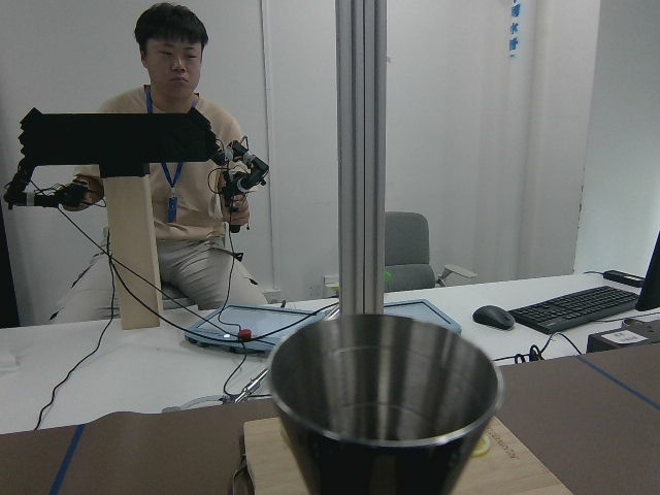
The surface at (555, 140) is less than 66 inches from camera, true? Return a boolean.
false
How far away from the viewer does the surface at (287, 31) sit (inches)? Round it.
97 inches
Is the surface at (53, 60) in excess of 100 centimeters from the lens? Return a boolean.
true
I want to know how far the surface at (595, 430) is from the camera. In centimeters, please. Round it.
63 centimeters
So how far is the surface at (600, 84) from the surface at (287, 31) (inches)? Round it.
60 inches
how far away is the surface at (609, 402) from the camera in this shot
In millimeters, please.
695 millimeters
